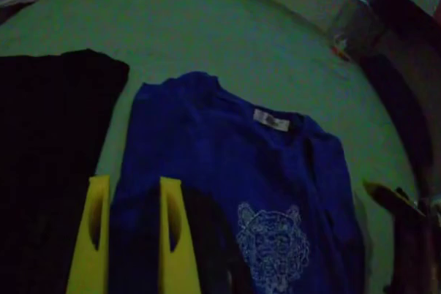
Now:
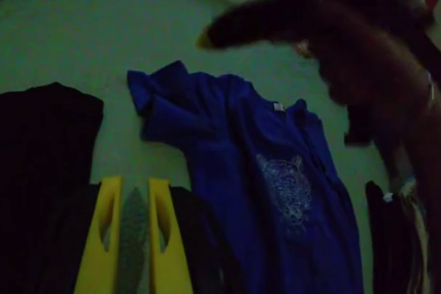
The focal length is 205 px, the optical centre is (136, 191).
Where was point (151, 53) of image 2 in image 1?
[181, 35]
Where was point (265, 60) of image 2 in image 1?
[298, 57]
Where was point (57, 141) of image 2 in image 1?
[83, 95]
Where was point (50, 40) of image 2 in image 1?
[88, 18]
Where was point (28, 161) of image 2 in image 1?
[55, 108]
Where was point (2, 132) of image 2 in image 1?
[35, 84]
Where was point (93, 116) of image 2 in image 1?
[119, 78]
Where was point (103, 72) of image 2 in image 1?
[133, 46]
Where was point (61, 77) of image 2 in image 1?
[94, 48]
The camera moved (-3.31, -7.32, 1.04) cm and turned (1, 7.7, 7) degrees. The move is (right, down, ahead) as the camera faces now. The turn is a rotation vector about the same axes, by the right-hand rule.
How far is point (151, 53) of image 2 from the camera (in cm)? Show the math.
In image 1: (181, 35)
Lens distortion: too large to triangulate
Depth ≈ 51.7 cm
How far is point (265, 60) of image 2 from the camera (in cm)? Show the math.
In image 1: (298, 57)
Lens distortion: too large to triangulate
Depth ≈ 74.8 cm
